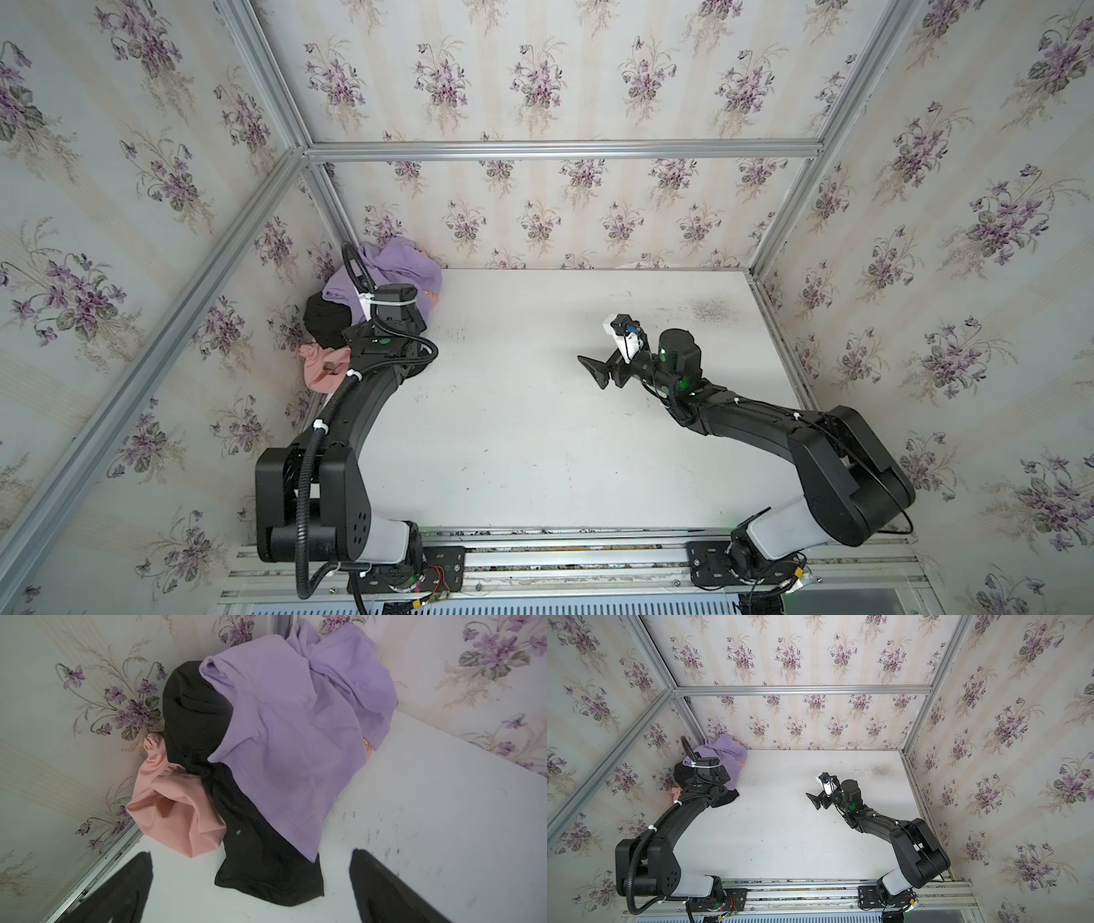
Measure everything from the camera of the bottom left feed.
<question>how far sideways is the salmon-pink cloth located at <169, 813> from the tool tip
Use a full sentence.</question>
<answer>The lateral move that lines the hand up with the salmon-pink cloth located at <169, 813> is 10.9 cm left.</answer>
<question>Give me the side offset to the lilac cloth located at <279, 724>, measured from the fingertips. Use a full sentence.</question>
<answer>Seen from the wrist camera, the lilac cloth located at <279, 724> is offset from the fingertips by 3.9 cm right.</answer>
<question>Advance the TCP 21 cm along its approach direction: would it remain short of the salmon-pink cloth located at <169, 813>?</question>
<answer>no</answer>
<question>How far ahead of the fingertips, along the gripper's axis, is the black cloth located at <249, 850>? Use a full sentence.</question>
<answer>The approach depth from the fingertips to the black cloth located at <249, 850> is about 9.6 cm.</answer>
